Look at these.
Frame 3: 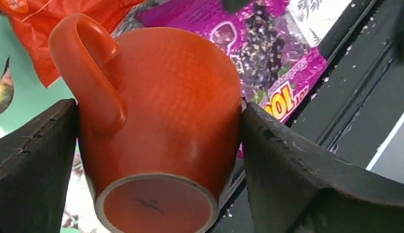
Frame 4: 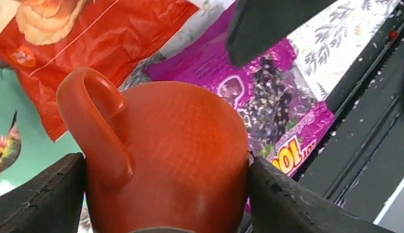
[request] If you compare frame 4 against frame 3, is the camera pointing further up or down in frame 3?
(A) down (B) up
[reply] (A)
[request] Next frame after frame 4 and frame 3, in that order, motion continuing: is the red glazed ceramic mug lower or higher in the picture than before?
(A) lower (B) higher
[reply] (B)
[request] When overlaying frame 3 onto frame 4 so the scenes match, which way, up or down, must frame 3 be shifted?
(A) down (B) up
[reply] (A)
